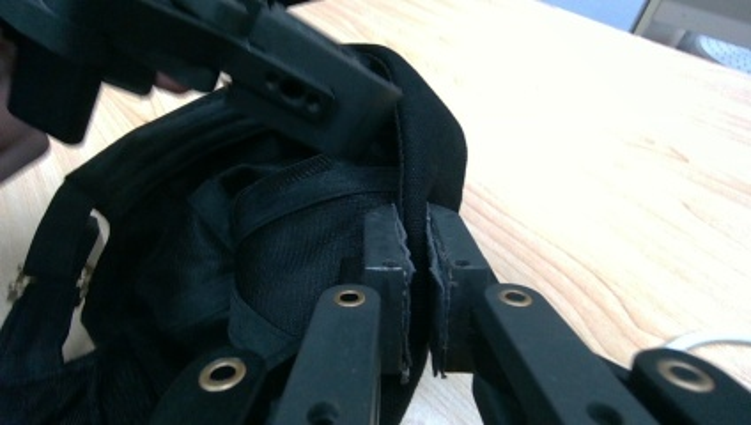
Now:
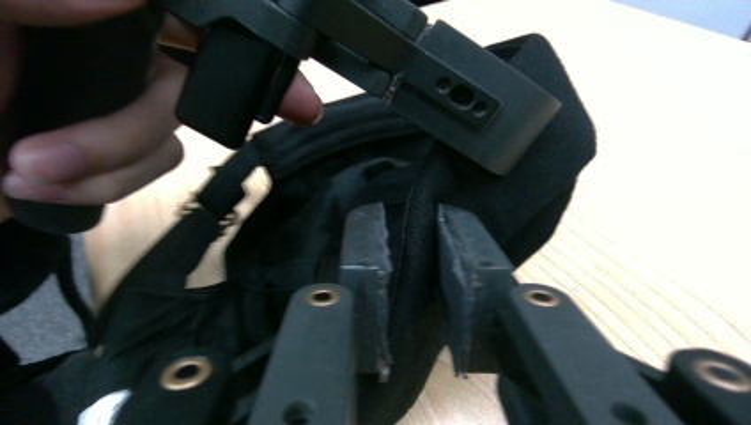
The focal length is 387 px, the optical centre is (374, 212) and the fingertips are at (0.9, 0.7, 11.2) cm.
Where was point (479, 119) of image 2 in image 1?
[313, 112]
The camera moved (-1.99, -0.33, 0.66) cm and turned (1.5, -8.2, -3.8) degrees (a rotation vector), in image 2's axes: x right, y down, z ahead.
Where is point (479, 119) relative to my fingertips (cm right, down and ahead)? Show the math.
In image 1: (313, 112)
Lens distortion: small
Corrected for the turn = (313, 112) rotated by (-1.5, 8.2, 3.8) degrees = (375, 122)
Disparity in x = 375 - 479 = -104 px
Pixels from centre = 375 - 374 = 1 px
Depth = (focal length × move right - pixels from centre × move ahead) / disparity = (387 × (-1.99) - 1 × 0.66) / (-104) = (-770.13 - 0.66) / (-104) = -770.79 / (-104) = 7.4 cm
Right of the camera = (x - centre x) × depth / focal length = (479 - 374) × 7.4 / 387 = 2.0 cm
Down from the camera = (y - centre y) × depth / focal length = (119 - 212) × 7.4 / 387 = -1.8 cm
Offset = (right, down, depth) - fingertips = (2.0, -1.8, 7.4) - (0.9, 0.7, 11.2) = (1.1, -2.5, -3.8) cm
Between the fingers? no
